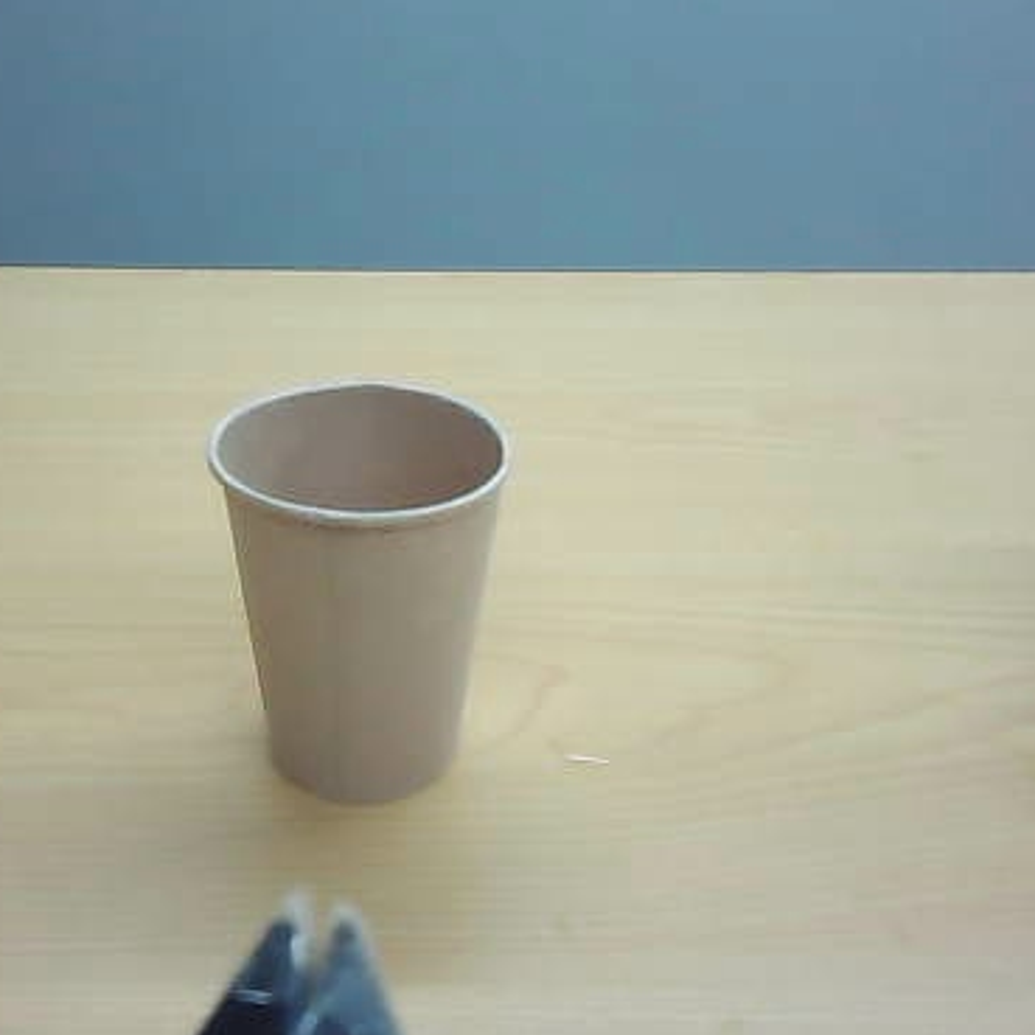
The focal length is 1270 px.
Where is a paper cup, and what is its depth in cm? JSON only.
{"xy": [357, 587], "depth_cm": 29.6}
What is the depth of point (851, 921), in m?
0.303
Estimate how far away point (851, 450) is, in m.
0.524
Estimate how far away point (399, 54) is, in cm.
67.1
